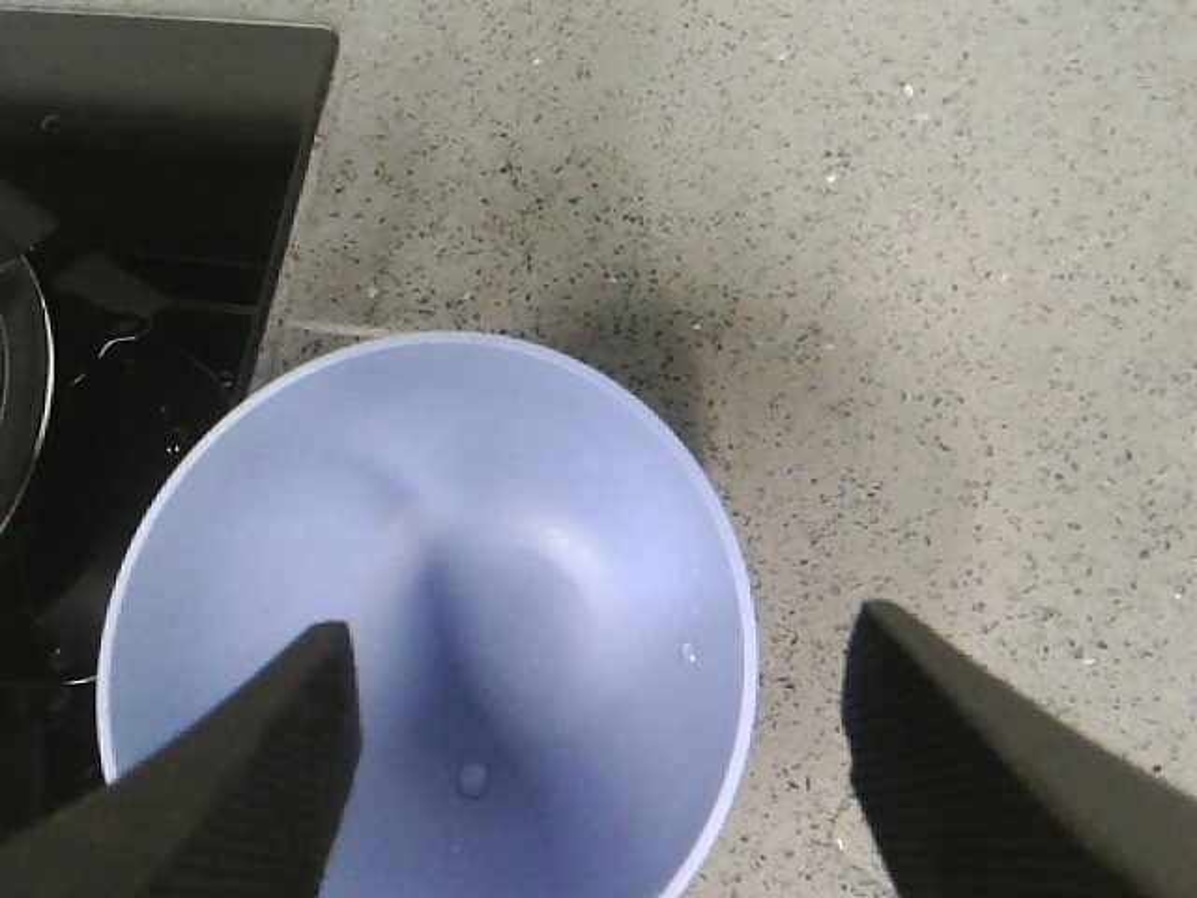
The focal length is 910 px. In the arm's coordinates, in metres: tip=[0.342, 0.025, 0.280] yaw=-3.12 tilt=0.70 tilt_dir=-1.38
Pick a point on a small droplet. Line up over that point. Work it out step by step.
Small droplet: at (472, 777)
Where the gripper would land: (673, 707)
Error right in the image ~ -0.057 m
Error up in the image ~ -0.015 m
Image right, in the arm's axes = (cos(yaw), sin(yaw)) = (cos(-3.12), sin(-3.12)) = (-1.000, -0.022)
Image up, in the arm's axes = (-sin(yaw), cos(yaw)) = (0.022, -1.000)
Move = error right * image right + error up * image up = -0.057 * (-1.000, -0.022) + (-0.015) * (0.022, -1.000) = (0.057, 0.016) m
Goal = tip + move = (0.342, 0.025) + (0.057, 0.016) = (0.399, 0.041) m
Distance to move = sqrt(0.057**2 + 0.016**2) = 0.059 m
Lined up before the move (within 0.02 m)? 0.059 >= 0.02, so no
